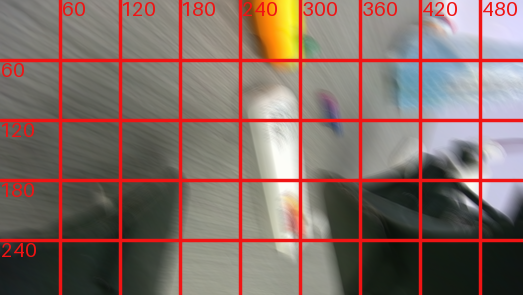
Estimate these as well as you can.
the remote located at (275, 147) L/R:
right
